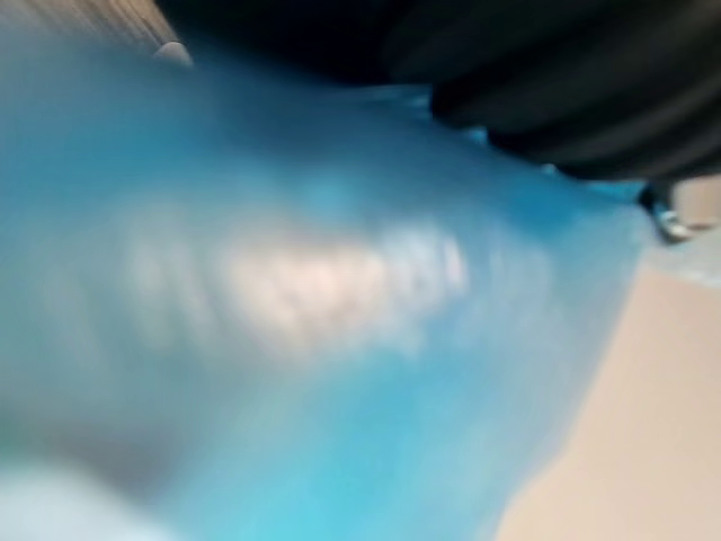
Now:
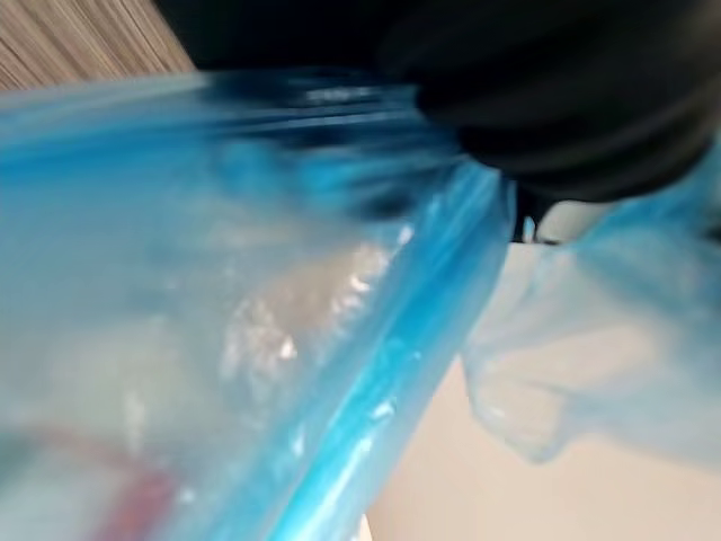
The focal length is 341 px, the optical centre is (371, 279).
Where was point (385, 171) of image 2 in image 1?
moved
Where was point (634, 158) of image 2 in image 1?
on the gripper
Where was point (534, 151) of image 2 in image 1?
on the gripper
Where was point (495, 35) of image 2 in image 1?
on the gripper
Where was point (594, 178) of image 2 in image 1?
on the gripper
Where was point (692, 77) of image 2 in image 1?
on the gripper
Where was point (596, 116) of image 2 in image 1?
on the gripper
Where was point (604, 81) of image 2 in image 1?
on the gripper
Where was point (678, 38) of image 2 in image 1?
on the gripper
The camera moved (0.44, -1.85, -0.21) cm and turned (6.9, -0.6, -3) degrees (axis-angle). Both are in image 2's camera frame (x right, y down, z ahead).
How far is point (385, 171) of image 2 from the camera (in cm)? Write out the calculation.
In image 1: it moved, so can't triangulate
Depth by eye ≈ 9.2 cm
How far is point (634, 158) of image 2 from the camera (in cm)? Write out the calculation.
In image 1: it moves with the camera, so can't triangulate
Depth by eye ≈ 5.5 cm
